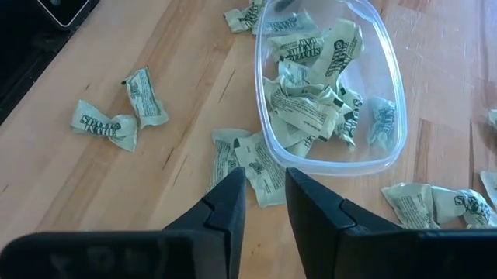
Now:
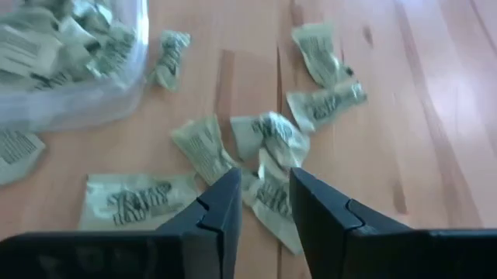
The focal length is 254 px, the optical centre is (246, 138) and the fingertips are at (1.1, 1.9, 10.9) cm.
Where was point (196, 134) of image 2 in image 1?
[408, 196]
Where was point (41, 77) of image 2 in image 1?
[324, 138]
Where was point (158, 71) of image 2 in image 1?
[378, 136]
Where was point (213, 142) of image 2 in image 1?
[423, 207]
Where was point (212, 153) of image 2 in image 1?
[423, 215]
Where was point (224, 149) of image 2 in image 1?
[428, 214]
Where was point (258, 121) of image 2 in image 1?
[462, 197]
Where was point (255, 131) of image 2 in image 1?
[457, 205]
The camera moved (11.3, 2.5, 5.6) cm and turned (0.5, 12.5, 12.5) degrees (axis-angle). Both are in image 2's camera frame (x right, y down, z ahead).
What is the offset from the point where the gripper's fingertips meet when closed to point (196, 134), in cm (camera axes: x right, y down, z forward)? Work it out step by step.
In image 1: (408, 196)
Lens distortion: small
Corrected for the turn = (408, 196) rotated by (-0.5, -12.5, -12.5) degrees = (347, 165)
Disparity in x = 347 - 196 = 151 px
Pixels from centre = 347 - 246 = 101 px
Depth = (focal length * move right - pixels from centre * move ahead) / disparity = (254 * 11.3 - 101 * 5.6) / 151 = (2870.2 - 565.6) / 151 = 2304.6 / 151 = 15.3 cm
Right of the camera = (x - centre x) * depth / focal length = (196 - 246) * 15.3 / 254 = -3.0 cm
Down from the camera = (y - centre y) * depth / focal length = (134 - 138) * 15.3 / 254 = -0.2 cm
Offset = (right, down, depth) - fingertips = (-3.0, -0.2, 15.3) - (1.1, 1.9, 10.9) = (-4.1, -2.1, 4.4) cm
Would closing now pinch that exact spot? no
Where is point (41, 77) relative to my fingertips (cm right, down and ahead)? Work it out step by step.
In image 1: (324, 138)
Lens distortion: small
Corrected for the turn = (324, 138) rotated by (-0.5, -12.5, -12.5) degrees = (265, 130)
Disparity in x = 265 - 41 = 224 px
Pixels from centre = 265 - 246 = 19 px
Depth = (focal length * move right - pixels from centre * move ahead) / disparity = (254 * 11.3 - 19 * 5.6) / 224 = (2870.2 - 106.4) / 224 = 2763.8 / 224 = 12.3 cm
Right of the camera ~ -10.1 cm
Down from the camera ~ -3.0 cm
Offset = (right, down, depth) - fingertips = (-10.1, -3.0, 12.3) - (1.1, 1.9, 10.9) = (-11.2, -4.9, 1.4) cm
Would closing now pinch that exact spot? no
